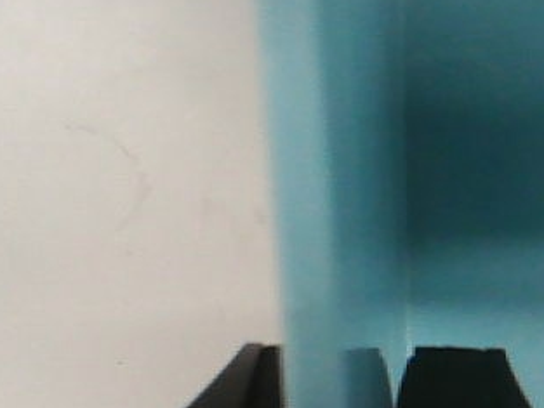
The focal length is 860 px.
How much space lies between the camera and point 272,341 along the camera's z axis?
8.01 inches

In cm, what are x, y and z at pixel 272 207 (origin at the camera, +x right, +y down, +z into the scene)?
(0.0, 0.1, 19.7)

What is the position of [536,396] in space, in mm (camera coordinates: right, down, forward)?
(55, 40, 175)

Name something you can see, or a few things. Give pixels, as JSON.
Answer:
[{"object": "counter", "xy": [33, 101]}]

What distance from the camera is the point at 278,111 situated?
193 mm

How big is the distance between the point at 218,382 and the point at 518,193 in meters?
0.092

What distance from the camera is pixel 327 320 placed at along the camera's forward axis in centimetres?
10.5

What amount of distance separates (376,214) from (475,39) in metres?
0.047

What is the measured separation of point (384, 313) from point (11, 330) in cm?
11.2

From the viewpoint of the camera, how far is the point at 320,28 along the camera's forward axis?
0.430 ft

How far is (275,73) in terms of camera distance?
0.643ft

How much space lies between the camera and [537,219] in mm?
171

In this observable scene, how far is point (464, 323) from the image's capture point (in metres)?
0.177

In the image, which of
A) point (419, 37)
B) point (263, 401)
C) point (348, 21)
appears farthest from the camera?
point (419, 37)

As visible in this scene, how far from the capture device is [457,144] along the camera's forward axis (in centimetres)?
17.1

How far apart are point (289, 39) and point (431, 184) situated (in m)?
0.042

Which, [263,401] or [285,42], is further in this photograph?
[285,42]

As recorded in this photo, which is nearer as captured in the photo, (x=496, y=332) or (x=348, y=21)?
(x=348, y=21)
